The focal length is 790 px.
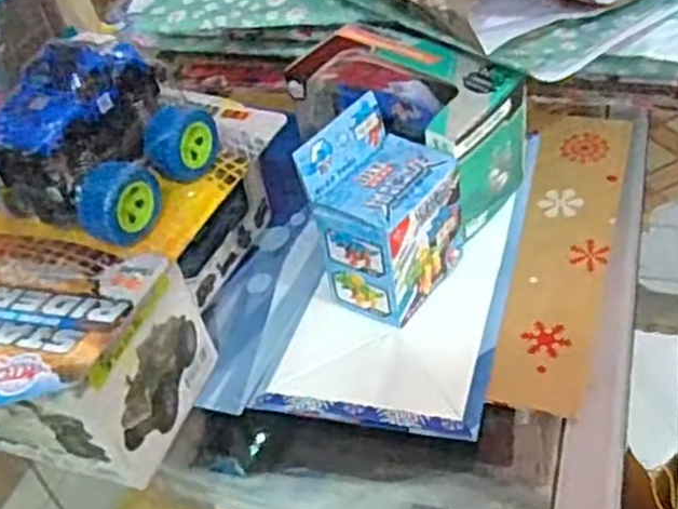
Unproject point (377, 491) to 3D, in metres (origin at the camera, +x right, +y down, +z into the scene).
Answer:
(0.027, 0.163, 0.552)

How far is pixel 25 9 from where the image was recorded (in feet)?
4.774

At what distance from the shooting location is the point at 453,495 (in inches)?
21.21

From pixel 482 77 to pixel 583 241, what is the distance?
120mm

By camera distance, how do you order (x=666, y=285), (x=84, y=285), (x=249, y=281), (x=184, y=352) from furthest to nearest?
(x=666, y=285), (x=249, y=281), (x=184, y=352), (x=84, y=285)

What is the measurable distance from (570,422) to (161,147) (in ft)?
0.812

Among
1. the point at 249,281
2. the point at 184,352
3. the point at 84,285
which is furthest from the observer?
the point at 249,281

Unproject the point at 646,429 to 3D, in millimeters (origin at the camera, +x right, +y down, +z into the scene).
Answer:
(644, 365, 1633)

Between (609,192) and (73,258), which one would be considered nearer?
(73,258)

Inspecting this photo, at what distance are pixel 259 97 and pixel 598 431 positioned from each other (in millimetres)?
392

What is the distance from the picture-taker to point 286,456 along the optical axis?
57.4 cm

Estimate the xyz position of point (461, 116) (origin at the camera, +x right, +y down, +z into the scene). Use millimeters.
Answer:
(71, -80, 447)

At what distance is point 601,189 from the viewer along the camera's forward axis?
51.1 cm

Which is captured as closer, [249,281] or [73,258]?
[73,258]

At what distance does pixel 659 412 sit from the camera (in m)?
1.641

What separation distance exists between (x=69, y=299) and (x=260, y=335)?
126 millimetres

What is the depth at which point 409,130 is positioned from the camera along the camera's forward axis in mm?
482

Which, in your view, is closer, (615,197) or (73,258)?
(73,258)

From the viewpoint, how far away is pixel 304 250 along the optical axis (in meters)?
0.504

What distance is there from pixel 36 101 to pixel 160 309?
0.114 m

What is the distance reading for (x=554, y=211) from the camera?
504mm

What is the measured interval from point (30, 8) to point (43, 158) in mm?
1256

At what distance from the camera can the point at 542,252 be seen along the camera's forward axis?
0.480 m
